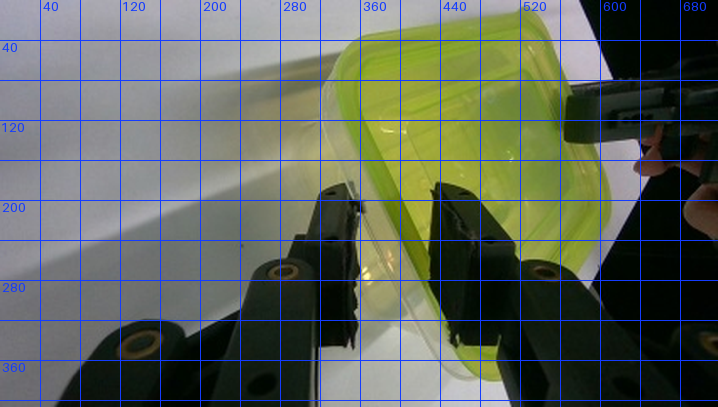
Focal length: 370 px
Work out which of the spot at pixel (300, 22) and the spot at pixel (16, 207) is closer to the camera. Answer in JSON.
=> {"result": "spot at pixel (16, 207)"}
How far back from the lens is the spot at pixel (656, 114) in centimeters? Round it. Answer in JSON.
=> {"result_cm": 17}
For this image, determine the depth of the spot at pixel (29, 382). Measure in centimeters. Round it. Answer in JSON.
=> {"result_cm": 9}
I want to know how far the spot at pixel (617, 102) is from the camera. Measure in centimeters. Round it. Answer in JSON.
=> {"result_cm": 17}
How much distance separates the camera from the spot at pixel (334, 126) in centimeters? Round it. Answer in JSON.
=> {"result_cm": 9}
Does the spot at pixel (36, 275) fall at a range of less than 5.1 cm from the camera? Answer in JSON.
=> {"result": false}
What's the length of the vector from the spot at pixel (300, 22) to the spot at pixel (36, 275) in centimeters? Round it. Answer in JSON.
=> {"result_cm": 13}
